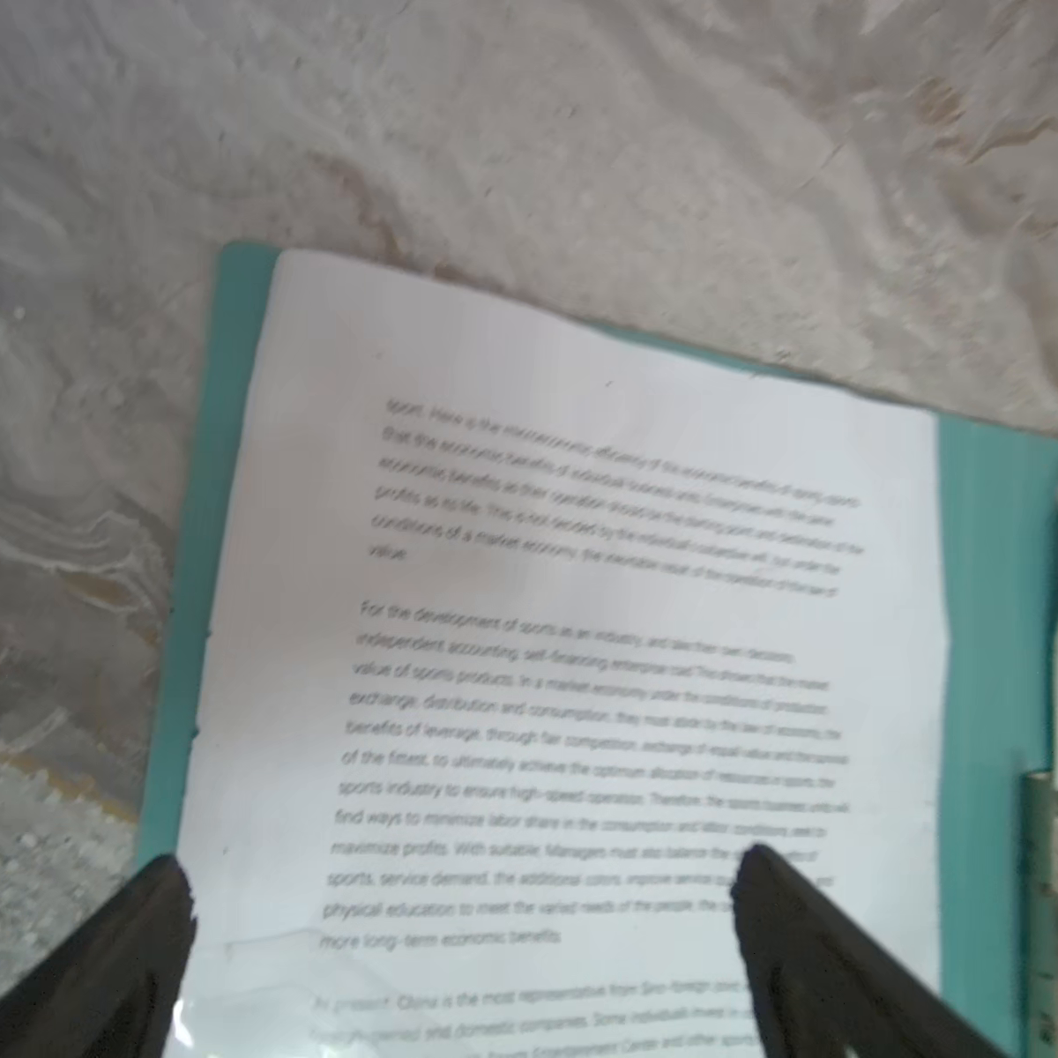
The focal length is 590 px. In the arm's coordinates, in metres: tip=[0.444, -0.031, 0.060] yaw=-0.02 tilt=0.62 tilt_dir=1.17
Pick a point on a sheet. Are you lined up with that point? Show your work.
Sheet: pixel (579, 641)
Spot straight below the gripper: (403, 794)
Gap right in the picture ≈ 0.045 m
Gap up in the picture ≈ 0.033 m
Picture right, in the arm's axes = (cos(yaw), sin(yaw)) = (cos(-0.02), sin(-0.02)) = (1.000, -0.020)
Picture up, in the arm's axes = (-sin(yaw), cos(yaw)) = (0.020, 1.000)
Move = gap right × picture right + gap up × picture up = 0.045 × (1.000, -0.020) + 0.033 × (0.020, 1.000) = (0.046, 0.032) m
Goal = tip + move = (0.444, -0.031) + (0.046, 0.032) = (0.490, 0.001) m
Distance to move = √(0.046² + 0.032²) = 0.056 m
Lined up (within 0.02 m)? 0.056 ≥ 0.02, so no
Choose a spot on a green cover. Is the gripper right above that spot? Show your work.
Green cover: pixel (1002, 468)
Spot straight below the gripper: (403, 794)
Gap right in the picture ≈ 0.202 m
Gap up in the picture ≈ 0.084 m
Picture right, in the arm's axes = (cos(yaw), sin(yaw)) = (cos(-0.02), sin(-0.02)) = (1.000, -0.020)
Picture up, in the arm's axes = (-sin(yaw), cos(yaw)) = (0.020, 1.000)
Move = gap right × picture right + gap up × picture up = 0.202 × (1.000, -0.020) + 0.084 × (0.020, 1.000) = (0.204, 0.080) m
Goal = tip + move = (0.444, -0.031) + (0.204, 0.080) = (0.648, 0.049) m
Distance to move = √(0.204² + 0.080²) = 0.219 m
Lined up (within 0.02 m)? 0.219 ≥ 0.02, so no
